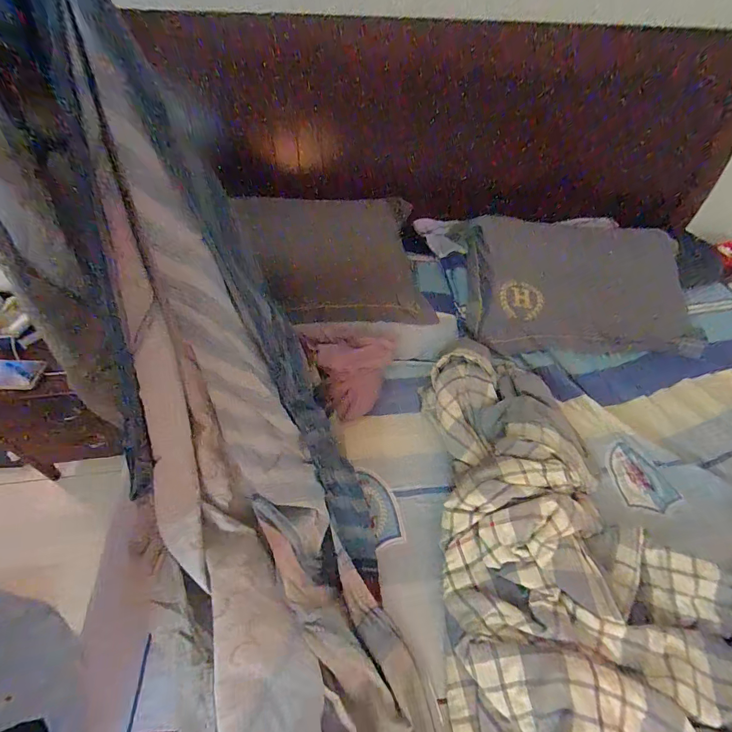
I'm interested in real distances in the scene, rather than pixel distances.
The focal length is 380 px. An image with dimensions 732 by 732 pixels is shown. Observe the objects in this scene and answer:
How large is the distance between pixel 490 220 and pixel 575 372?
0.503m

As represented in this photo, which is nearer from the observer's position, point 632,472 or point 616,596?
point 616,596

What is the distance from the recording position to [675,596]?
629mm

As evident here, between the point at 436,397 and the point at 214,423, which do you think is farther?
the point at 436,397

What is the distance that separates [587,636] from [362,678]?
327mm

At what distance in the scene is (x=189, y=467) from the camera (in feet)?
1.839

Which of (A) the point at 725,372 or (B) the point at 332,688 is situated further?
(A) the point at 725,372

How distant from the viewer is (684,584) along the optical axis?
643 mm

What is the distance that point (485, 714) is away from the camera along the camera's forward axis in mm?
531

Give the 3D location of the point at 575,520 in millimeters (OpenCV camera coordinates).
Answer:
(348, 256, 636)

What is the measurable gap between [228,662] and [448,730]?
1.060 feet

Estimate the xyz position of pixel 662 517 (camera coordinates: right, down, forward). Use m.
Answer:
(0.585, 0.299, 0.757)

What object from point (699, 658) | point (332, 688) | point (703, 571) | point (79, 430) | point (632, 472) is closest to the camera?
point (332, 688)

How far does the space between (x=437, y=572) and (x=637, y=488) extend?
0.469m

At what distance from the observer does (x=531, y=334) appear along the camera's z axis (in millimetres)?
1014

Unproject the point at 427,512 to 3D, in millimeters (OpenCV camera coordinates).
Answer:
(120, 287, 746)

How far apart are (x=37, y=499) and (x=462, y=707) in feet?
4.412

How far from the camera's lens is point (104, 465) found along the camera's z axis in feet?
4.025

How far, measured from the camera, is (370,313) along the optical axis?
93.9cm

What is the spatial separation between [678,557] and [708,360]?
2.043 feet

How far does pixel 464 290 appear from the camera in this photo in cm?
108.3

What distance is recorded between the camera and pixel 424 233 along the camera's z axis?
3.838ft

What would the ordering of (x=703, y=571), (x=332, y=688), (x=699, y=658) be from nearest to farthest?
(x=332, y=688) < (x=699, y=658) < (x=703, y=571)
